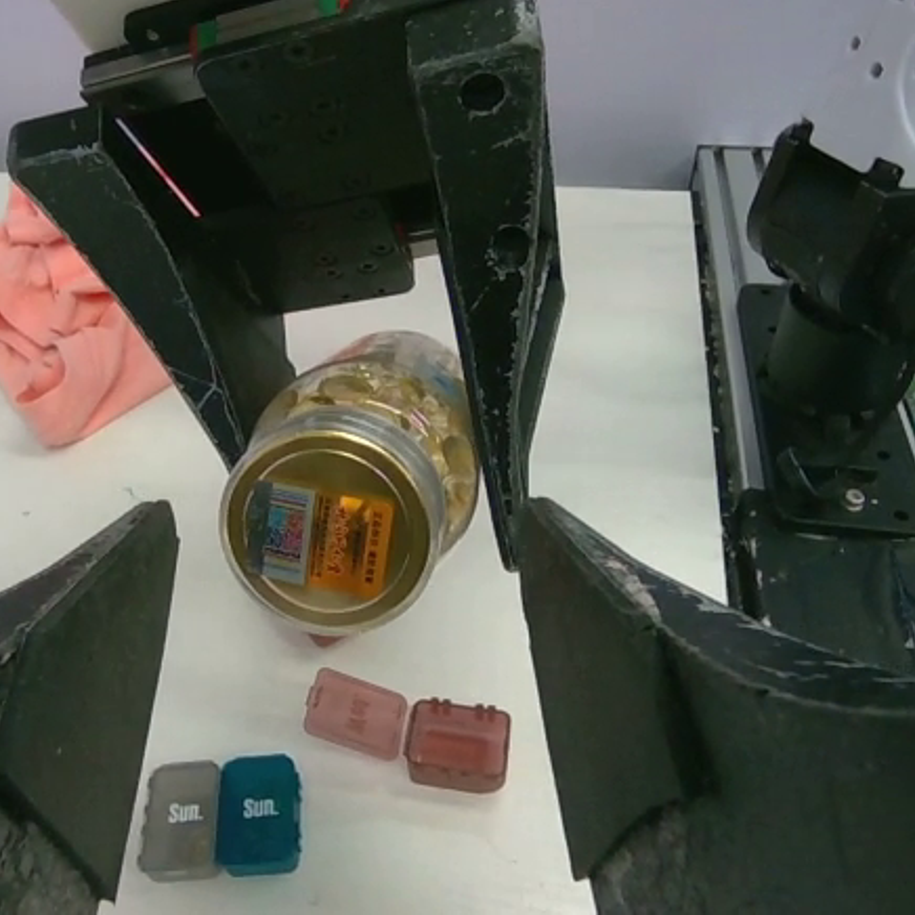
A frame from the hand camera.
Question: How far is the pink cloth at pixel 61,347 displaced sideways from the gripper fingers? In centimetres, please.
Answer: left by 17.4 cm

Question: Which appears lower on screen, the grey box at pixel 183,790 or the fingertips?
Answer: the grey box at pixel 183,790

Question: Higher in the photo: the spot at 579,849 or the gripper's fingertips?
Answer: the gripper's fingertips

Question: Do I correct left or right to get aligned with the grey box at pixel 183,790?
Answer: left

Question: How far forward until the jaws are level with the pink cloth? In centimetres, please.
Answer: 26.6 cm

